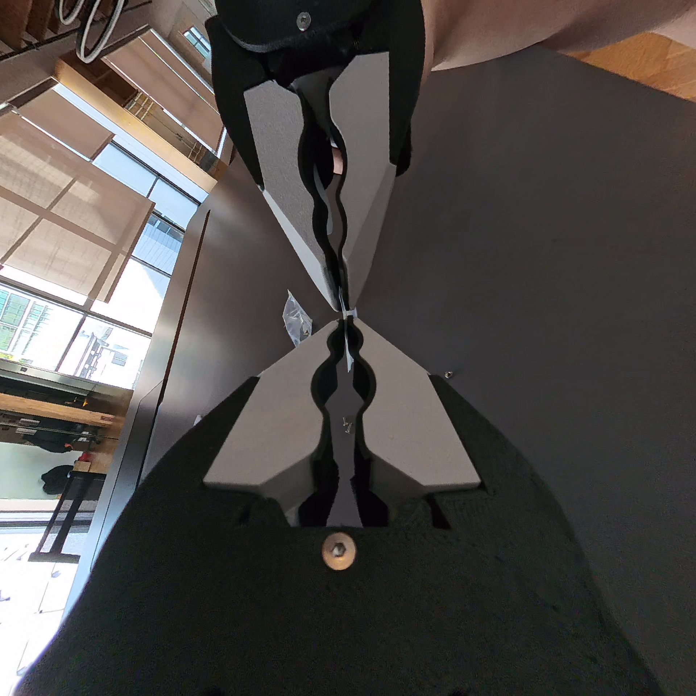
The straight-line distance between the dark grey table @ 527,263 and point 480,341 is 48 mm.
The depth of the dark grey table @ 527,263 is 156 mm.
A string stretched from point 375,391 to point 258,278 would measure 341 mm.
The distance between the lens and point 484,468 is 68 mm.
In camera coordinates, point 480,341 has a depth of 157 mm.
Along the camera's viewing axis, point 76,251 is 3571 mm out.
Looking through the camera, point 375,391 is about 90 mm away.
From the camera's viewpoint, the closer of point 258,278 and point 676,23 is point 676,23.
